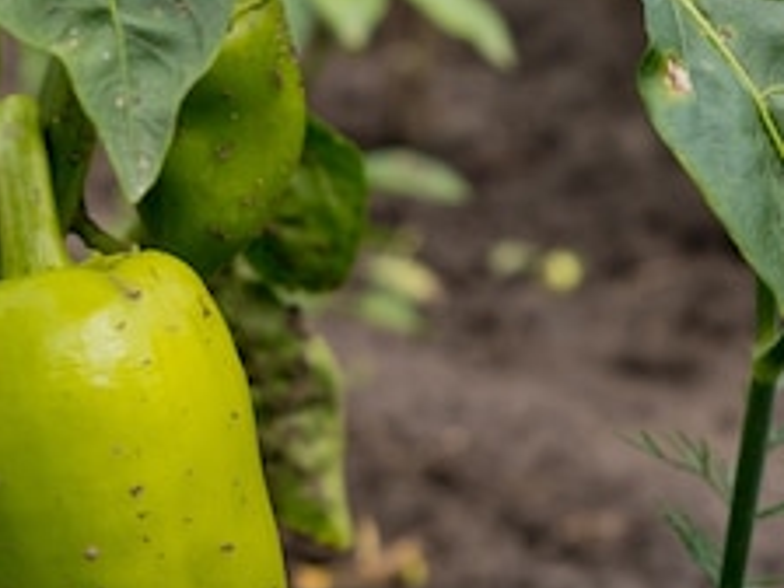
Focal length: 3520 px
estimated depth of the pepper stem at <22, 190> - 0.60 meters
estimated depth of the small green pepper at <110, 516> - 0.57 meters
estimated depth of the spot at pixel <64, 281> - 0.57 meters
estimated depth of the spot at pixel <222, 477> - 0.58 meters
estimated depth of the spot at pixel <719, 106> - 0.57 meters
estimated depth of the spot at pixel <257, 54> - 0.60 meters
